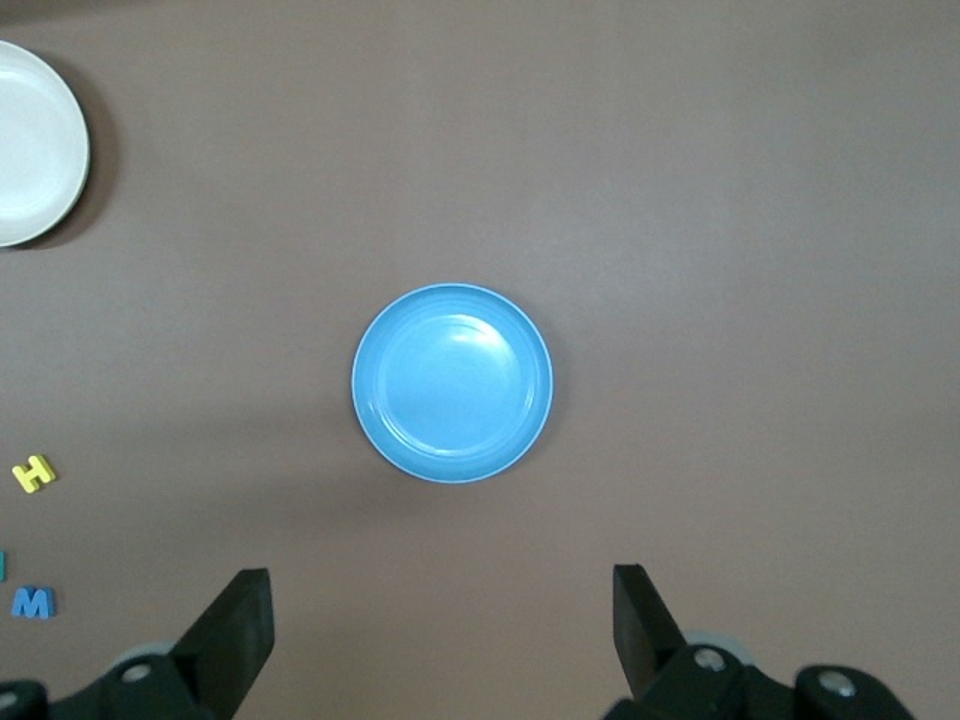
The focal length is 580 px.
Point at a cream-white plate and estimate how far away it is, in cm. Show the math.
Location: (45, 141)
Edges: (44, 231), (45, 63)
Size in the image = √((45 − 44)² + (231 − 63)²) = 168 px
Actual size ≈ 16.0 cm
Depth = focal length × actual size / size in the image = 580 × 16.0 / 168 = 55.2 cm
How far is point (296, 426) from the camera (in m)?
0.597
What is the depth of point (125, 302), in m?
0.591
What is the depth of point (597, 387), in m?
0.593
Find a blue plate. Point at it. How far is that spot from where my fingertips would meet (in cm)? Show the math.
Where the fingertips would meet: pixel (445, 573), depth ≈ 16.4 cm
Blue plate: pixel (452, 366), depth ≈ 58.6 cm
Ahead = object depth − fingertip depth = 58.6 − 16.4 = 42.2 cm
Right of the fingertips ≈ -2.0 cm
Down from the fingertips ≈ -5.6 cm
Total distance = √(ahead² + right² + down²) = √(42.2² + (-2.0)² + (-5.6)²) = 42.6 cm
